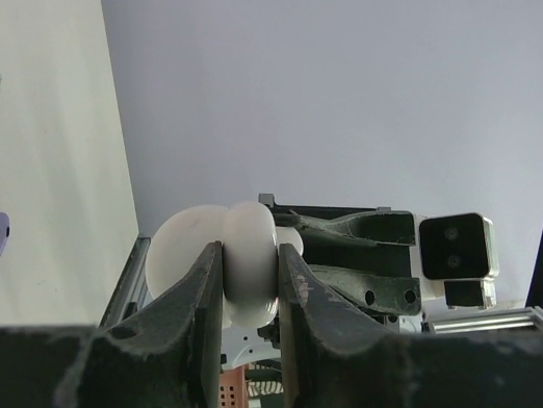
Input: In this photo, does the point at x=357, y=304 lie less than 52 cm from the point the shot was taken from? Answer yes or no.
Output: yes
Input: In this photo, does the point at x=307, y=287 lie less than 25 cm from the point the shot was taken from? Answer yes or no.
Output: yes
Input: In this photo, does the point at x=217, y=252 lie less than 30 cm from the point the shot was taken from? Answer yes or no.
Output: yes
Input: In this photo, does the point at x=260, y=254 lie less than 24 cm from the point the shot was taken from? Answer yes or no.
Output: yes
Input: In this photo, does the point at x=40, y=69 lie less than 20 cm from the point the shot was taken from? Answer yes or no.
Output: no
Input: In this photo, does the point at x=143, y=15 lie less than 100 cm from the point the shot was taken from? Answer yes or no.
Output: yes
